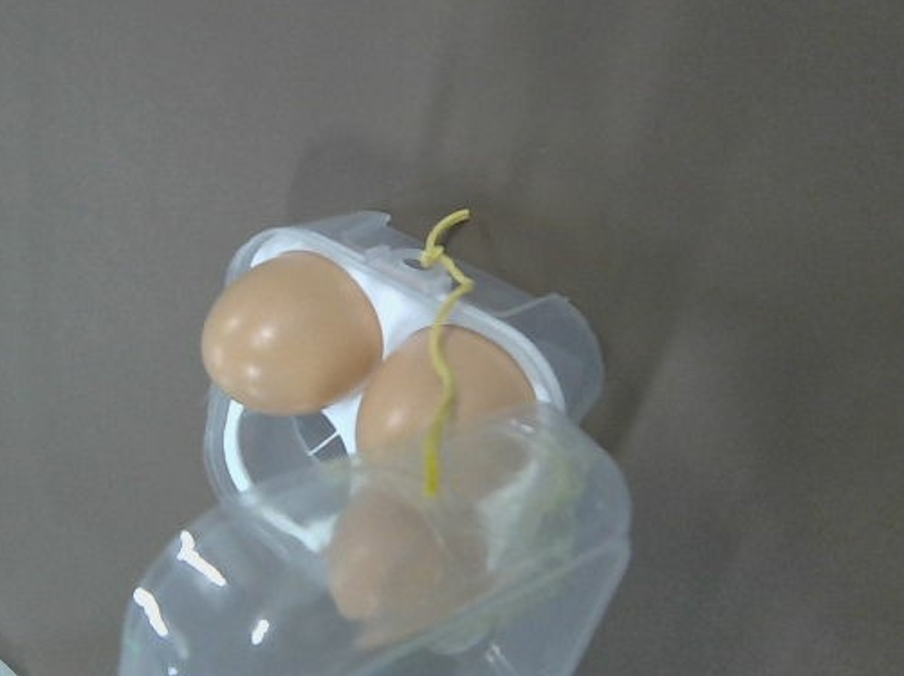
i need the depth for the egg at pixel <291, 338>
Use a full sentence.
The range from the camera to the egg at pixel <291, 338> is 0.202 metres.
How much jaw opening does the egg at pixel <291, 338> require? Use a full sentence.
To grasp the egg at pixel <291, 338>, the gripper must open about 0.042 metres.
